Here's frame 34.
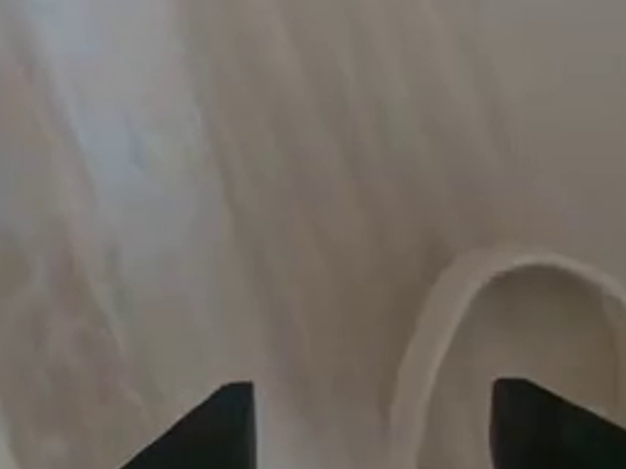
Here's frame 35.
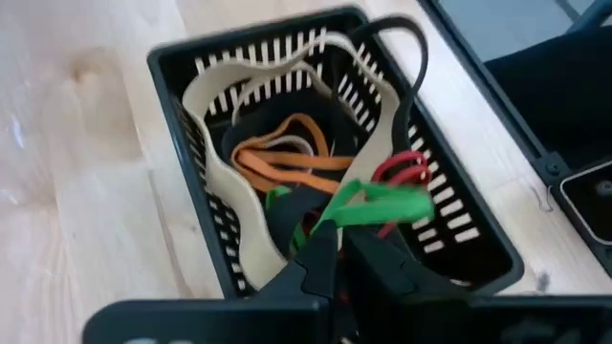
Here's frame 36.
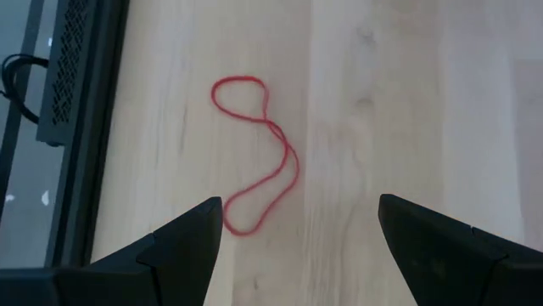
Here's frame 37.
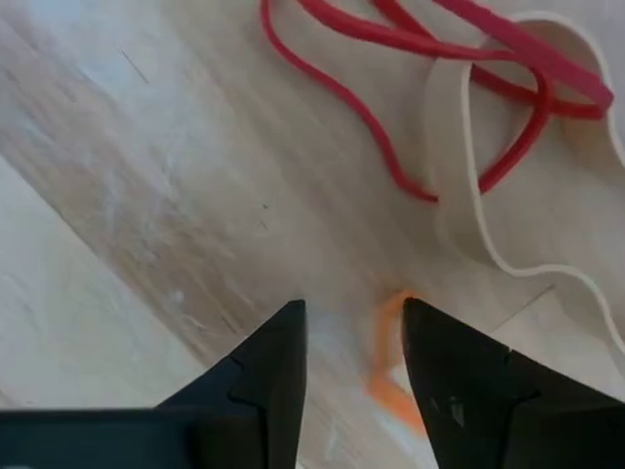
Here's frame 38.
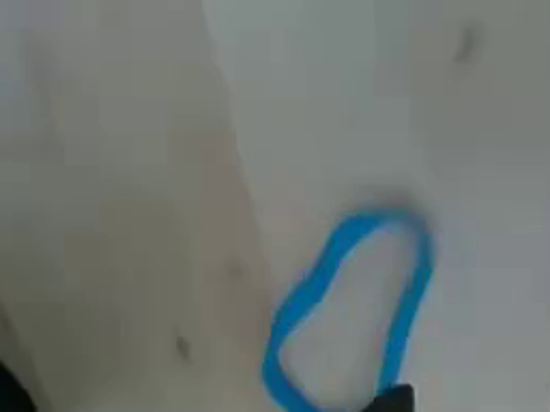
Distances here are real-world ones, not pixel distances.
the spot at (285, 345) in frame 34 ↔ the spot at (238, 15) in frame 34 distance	0.053m
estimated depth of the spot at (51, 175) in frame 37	0.092m
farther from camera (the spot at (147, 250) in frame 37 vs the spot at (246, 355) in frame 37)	The spot at (147, 250) in frame 37
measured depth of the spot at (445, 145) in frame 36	0.186m
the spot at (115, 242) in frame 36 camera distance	0.204m
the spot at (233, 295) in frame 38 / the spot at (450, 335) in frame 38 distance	0.058m
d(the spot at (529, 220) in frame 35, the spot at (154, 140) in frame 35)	0.232m
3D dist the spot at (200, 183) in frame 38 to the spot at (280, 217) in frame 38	0.021m
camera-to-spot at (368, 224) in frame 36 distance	0.184m
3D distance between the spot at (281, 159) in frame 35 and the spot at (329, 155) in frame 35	0.029m
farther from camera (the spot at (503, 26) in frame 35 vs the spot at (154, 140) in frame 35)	The spot at (503, 26) in frame 35
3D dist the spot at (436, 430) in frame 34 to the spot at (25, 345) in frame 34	0.069m
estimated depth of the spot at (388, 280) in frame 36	0.178m
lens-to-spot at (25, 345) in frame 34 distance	0.126m
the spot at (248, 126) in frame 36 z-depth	0.205m
